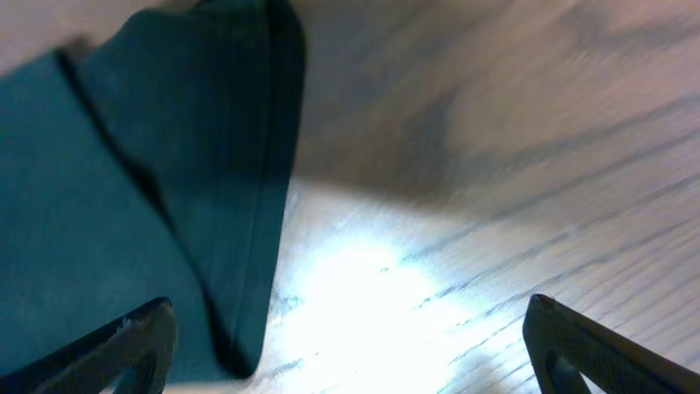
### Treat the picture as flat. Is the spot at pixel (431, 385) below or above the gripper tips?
below

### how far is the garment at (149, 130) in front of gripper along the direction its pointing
3.2 inches

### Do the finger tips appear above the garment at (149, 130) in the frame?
no

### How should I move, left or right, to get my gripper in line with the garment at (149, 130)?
left

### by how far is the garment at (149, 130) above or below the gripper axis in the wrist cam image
up 1.3 inches

